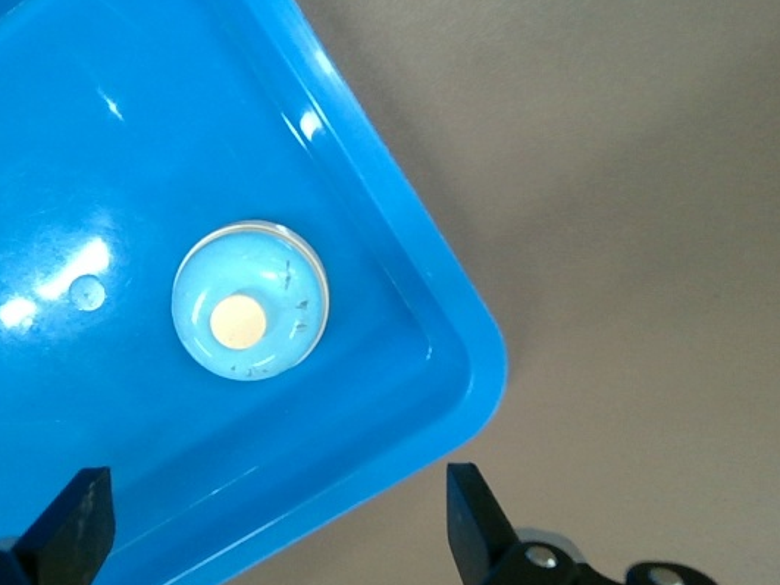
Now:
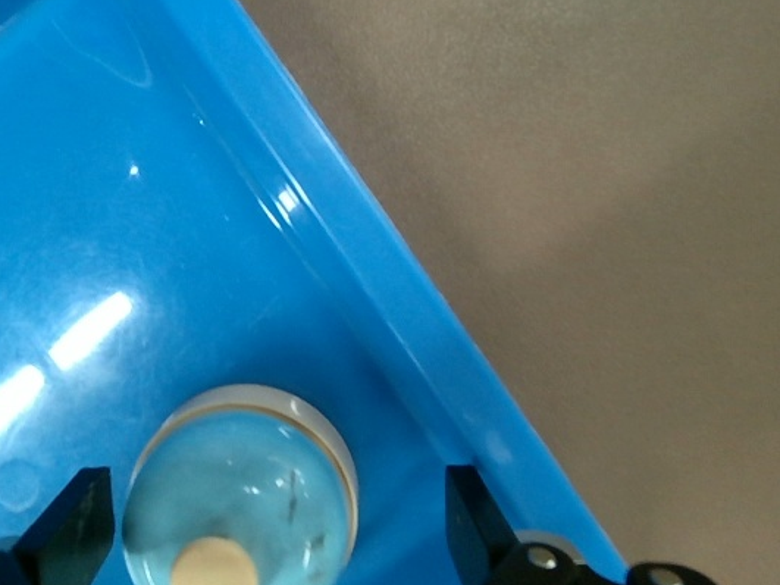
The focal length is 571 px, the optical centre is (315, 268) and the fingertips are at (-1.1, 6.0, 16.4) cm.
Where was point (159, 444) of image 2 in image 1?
[200, 247]
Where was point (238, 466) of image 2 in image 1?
[252, 257]
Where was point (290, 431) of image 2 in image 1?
[284, 242]
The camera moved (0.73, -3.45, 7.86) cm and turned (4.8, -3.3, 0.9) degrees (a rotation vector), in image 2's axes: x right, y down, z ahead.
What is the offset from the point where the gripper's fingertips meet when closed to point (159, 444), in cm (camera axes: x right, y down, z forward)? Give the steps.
Same point in image 1: (200, 247)
Lens distortion: small
Without the rotation = (200, 247) rotated by (-4.8, 3.3, -0.9) degrees = (234, 296)
Parallax in y = 296 - 444 = -148 px
Pixels from centre = 296 - 268 = 28 px
Depth = (focal length * move down - pixels from centre * move ahead) / parallax = (571 * (-3.45) - 28 * 7.86) / (-148) = (-1969.95 - 220.08) / (-148) = -2190.03 / (-148) = 14.8 cm
Right of the camera = (x - centre x) * depth / focal length = (159 - 315) * 14.8 / 571 = -4.0 cm
Down from the camera = (y - centre y) * depth / focal length = (444 - 268) * 14.8 / 571 = 4.6 cm
From the fingertips = (right, down, depth) - fingertips = (-4.0, 4.6, 14.8) - (-1.1, 6.0, 16.4) = (-2.9, -1.4, -1.6) cm
Between the fingers? maybe
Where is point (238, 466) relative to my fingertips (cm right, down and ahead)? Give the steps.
Same point in image 1: (252, 257)
Lens distortion: small
Without the rotation = (252, 257) rotated by (-4.8, 3.3, -0.9) degrees = (285, 306)
Parallax in y = 306 - 466 = -160 px
Pixels from centre = 306 - 268 = 38 px
Depth = (focal length * move down - pixels from centre * move ahead) / parallax = (571 * (-3.45) - 38 * 7.86) / (-160) = (-1969.95 - 298.68) / (-160) = -2268.63 / (-160) = 14.2 cm
Right of the camera = (x - centre x) * depth / focal length = (238 - 315) * 14.2 / 571 = -1.9 cm
Down from the camera = (y - centre y) * depth / focal length = (466 - 268) * 14.2 / 571 = 4.9 cm
From the fingertips = (right, down, depth) - fingertips = (-1.9, 4.9, 14.2) - (-1.1, 6.0, 16.4) = (-0.8, -1.1, -2.2) cm
Between the fingers? maybe
